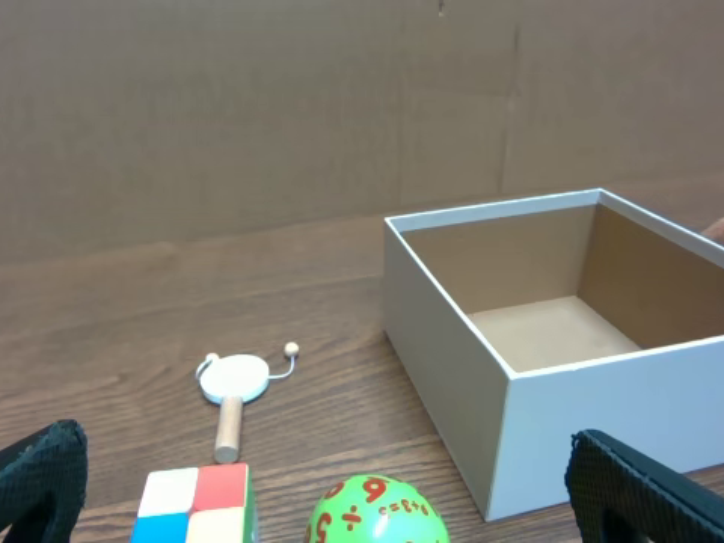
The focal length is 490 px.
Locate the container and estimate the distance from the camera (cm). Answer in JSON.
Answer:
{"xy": [632, 400], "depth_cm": 24.2}

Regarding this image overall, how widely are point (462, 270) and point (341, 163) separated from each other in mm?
254

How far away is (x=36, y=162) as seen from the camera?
0.500m

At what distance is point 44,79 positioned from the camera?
1.535 ft

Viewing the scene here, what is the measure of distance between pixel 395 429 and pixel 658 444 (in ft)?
0.487

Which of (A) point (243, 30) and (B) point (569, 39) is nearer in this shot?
(A) point (243, 30)

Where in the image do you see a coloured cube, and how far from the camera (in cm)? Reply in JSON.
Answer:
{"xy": [195, 506], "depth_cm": 22.1}

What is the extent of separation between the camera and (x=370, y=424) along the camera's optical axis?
1.083 feet

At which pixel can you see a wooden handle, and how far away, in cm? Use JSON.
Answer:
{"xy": [228, 432], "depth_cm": 30.3}

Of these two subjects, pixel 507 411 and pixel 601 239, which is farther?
pixel 601 239

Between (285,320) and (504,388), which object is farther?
(285,320)

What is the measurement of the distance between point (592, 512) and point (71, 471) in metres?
0.095

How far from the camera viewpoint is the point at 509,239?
1.325ft

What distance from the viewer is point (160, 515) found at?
8.53 inches

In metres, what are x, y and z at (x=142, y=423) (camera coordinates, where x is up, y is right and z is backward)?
(-0.106, -0.153, -0.332)

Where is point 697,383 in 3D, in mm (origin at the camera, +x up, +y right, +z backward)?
(-55, 165, -249)

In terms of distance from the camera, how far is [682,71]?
66.9cm

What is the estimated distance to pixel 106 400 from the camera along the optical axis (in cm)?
35.1

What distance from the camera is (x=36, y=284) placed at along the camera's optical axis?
0.499 metres

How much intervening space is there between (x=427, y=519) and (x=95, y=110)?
0.500 m
